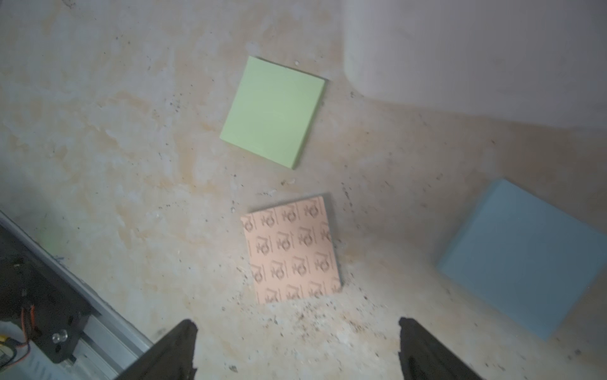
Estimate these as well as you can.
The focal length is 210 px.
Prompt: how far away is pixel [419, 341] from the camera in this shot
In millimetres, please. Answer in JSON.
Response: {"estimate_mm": 78}

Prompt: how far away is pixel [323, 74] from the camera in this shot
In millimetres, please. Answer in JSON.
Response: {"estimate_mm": 192}

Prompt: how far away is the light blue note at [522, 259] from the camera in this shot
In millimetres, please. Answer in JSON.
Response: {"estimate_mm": 147}

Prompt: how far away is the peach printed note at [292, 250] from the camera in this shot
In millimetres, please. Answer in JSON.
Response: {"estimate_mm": 185}

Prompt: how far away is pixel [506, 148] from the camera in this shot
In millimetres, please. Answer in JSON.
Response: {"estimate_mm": 160}

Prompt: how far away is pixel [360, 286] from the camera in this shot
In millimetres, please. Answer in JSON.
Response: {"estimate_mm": 180}

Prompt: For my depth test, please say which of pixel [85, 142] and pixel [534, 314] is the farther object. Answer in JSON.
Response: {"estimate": "pixel [85, 142]"}

